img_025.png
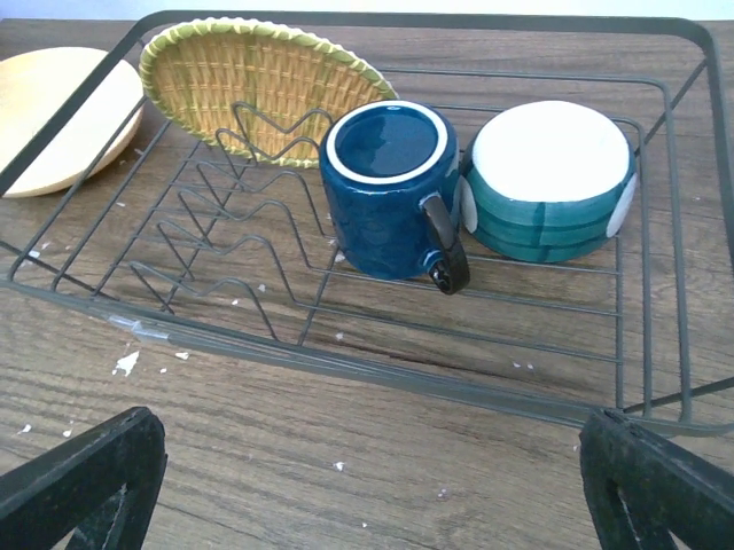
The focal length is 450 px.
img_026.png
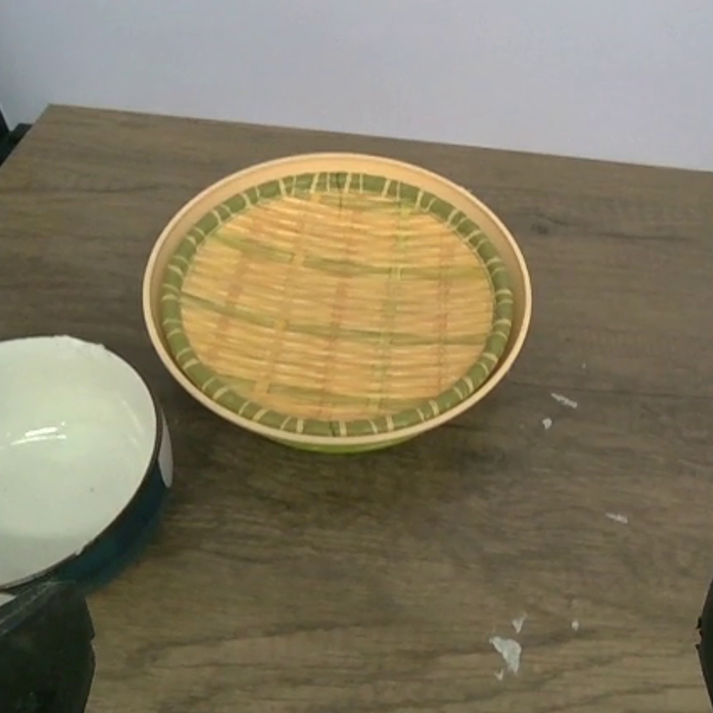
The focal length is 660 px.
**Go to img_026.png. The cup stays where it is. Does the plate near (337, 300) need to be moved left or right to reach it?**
left

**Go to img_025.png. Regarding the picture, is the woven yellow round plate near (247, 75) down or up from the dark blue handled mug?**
up

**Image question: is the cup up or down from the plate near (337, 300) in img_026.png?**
down

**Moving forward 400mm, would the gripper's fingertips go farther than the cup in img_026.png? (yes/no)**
yes

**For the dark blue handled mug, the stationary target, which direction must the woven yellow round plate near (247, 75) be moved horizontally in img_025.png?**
right

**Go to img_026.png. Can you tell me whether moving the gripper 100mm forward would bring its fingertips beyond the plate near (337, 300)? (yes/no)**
no

